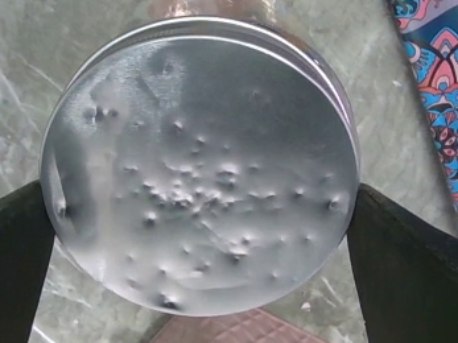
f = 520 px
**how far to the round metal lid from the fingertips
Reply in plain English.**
The separation between the fingertips and the round metal lid measures 0.7 inches.

